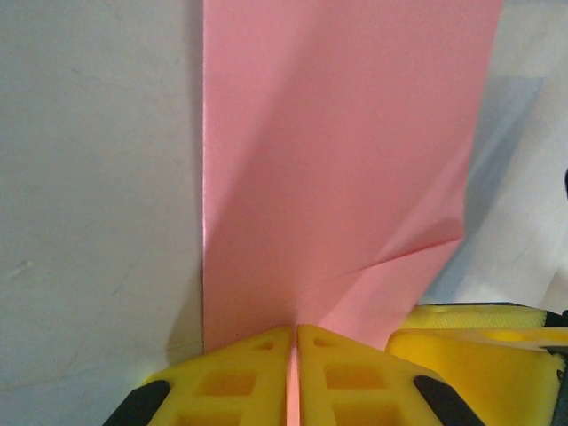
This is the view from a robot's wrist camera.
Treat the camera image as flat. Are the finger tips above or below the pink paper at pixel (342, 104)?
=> below
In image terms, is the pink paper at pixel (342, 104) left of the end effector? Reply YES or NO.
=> NO
